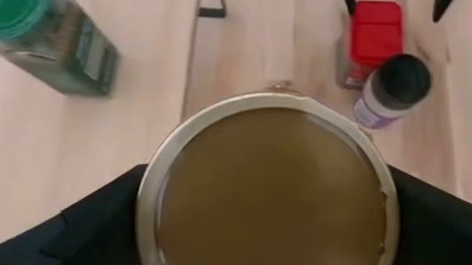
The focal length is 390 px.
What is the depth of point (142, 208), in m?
0.08
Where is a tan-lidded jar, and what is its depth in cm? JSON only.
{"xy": [266, 208], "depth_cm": 8.5}
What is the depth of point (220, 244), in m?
0.09
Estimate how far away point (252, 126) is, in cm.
8.4
